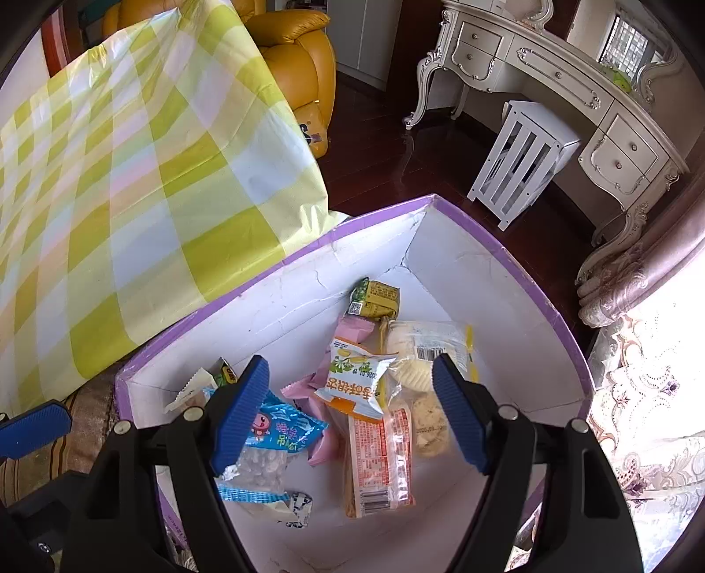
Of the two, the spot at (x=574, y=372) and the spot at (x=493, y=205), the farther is the spot at (x=493, y=205).
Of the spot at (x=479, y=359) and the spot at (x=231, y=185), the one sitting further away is the spot at (x=479, y=359).
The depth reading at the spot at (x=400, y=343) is 230 mm.
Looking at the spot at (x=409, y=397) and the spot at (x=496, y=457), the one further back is the spot at (x=409, y=397).
